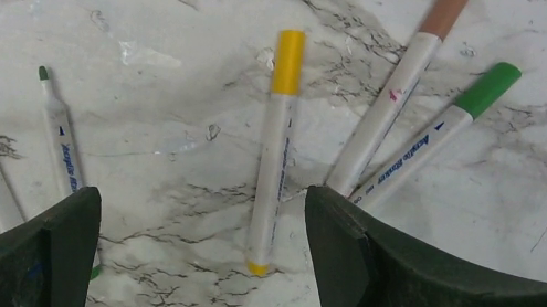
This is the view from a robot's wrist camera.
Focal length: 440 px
If a hand at the photo's centre retreats from the cap seen at (494, 83), does it go right or left?
left
To move the cap seen at (494, 83) to the centre of the picture, should it be slid left or right?
left
